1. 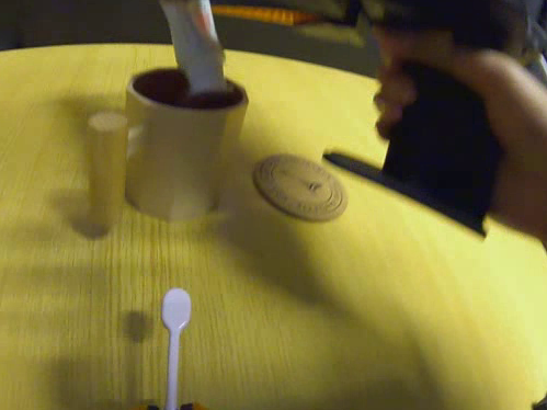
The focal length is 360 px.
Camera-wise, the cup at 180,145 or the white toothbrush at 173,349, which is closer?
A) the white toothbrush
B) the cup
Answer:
A)
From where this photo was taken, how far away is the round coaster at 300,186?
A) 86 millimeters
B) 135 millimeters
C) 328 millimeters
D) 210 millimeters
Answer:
C)
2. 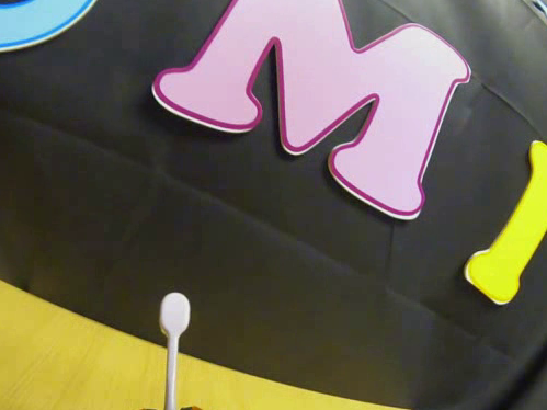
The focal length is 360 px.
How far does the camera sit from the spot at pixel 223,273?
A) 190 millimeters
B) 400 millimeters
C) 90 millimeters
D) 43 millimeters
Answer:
B)
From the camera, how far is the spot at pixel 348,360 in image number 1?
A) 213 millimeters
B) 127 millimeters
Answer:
A)
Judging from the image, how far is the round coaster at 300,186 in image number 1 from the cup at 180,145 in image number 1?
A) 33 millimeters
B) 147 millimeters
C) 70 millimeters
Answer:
B)
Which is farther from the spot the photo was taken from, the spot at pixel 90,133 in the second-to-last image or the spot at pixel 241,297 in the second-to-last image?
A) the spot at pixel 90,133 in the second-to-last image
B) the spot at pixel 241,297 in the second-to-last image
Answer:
B)
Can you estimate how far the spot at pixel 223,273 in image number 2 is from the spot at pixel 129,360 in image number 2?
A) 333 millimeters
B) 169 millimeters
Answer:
B)
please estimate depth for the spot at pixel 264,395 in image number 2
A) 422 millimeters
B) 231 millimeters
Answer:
A)
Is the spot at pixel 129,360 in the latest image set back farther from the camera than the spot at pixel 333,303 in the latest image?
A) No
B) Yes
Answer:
A)
